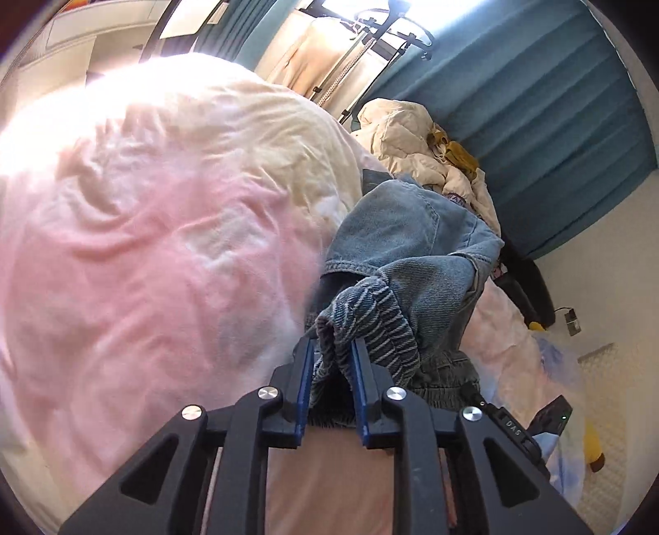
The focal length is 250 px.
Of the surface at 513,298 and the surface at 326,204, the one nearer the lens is the surface at 326,204.
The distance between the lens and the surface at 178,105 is 213 mm.
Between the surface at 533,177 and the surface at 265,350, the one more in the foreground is the surface at 265,350.
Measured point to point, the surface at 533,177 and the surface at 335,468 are 1739 mm apart.
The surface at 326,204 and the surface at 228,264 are 168 mm apart.
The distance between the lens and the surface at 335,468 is 174 mm.
